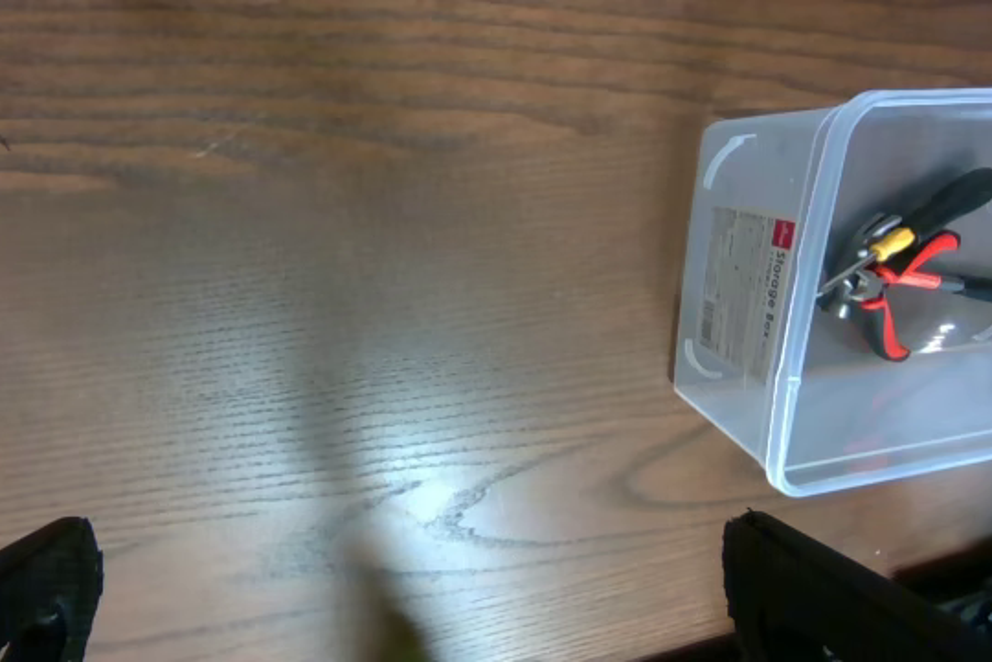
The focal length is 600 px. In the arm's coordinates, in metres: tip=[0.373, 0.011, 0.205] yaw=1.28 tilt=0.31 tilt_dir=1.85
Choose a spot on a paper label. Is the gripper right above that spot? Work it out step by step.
Paper label: pixel (752, 241)
Where the gripper would land: (319, 277)
Offset right in the image ≈ 0.201 m
Offset up in the image ≈ 0.023 m
Image right, in the arm's axes = (cos(yaw), sin(yaw)) = (cos(1.28), sin(1.28)) = (0.287, 0.958)
Image up, in the arm's axes = (-sin(yaw), cos(yaw)) = (-0.958, 0.287)
Move = offset right × image right + offset up × image up = 0.201 × (0.287, 0.958) + 0.023 × (-0.958, 0.287) = (0.036, 0.199) m
New position = tip + move = (0.373, 0.011) + (0.036, 0.199) = (0.409, 0.210) m
Length of the move = √(0.036² + 0.199²) = 0.202 m
Lined up (within 0.02 m)? 0.202 ≥ 0.02, so no
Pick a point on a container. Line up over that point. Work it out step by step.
Container: pixel (845, 420)
Where the gripper would land: (319, 277)
Offset right in the image ≈ 0.362 m
Offset up in the image ≈ -0.116 m
Image right, in the arm's axes = (cos(yaw), sin(yaw)) = (cos(1.28), sin(1.28)) = (0.287, 0.958)
Image up, in the arm's axes = (-sin(yaw), cos(yaw)) = (-0.958, 0.287)
Move = offset right × image right + offset up × image up = 0.362 × (0.287, 0.958) + (-0.116) × (-0.958, 0.287) = (0.215, 0.314) m
New position = tip + move = (0.373, 0.011) + (0.215, 0.314) = (0.588, 0.325) m
Length of the move = √(0.215² + 0.314²) = 0.381 m
Lined up to begin with (within 0.02 m)? 0.381 ≥ 0.02, so no
